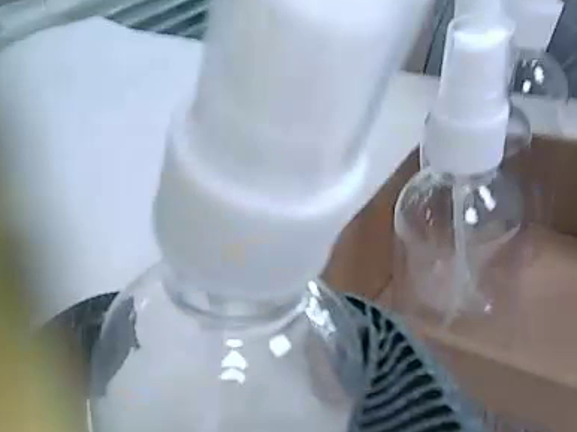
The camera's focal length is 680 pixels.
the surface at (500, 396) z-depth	22.8 cm.
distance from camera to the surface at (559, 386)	21.3 cm.
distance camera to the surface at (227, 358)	9.0 cm.
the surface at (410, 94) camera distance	51.2 cm.
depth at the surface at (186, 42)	68.2 cm.
